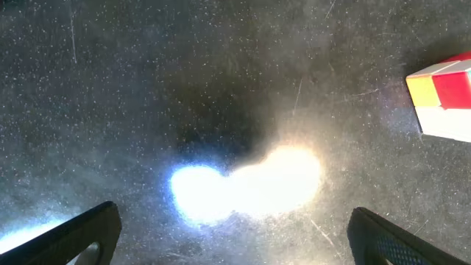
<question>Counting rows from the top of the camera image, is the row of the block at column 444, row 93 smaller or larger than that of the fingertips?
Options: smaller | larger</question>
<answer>smaller</answer>
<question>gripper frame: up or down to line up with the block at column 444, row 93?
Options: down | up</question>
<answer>up</answer>
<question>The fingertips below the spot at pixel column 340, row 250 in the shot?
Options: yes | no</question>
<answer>no</answer>
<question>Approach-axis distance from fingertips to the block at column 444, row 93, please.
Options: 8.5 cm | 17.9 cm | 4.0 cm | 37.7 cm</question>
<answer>8.5 cm</answer>
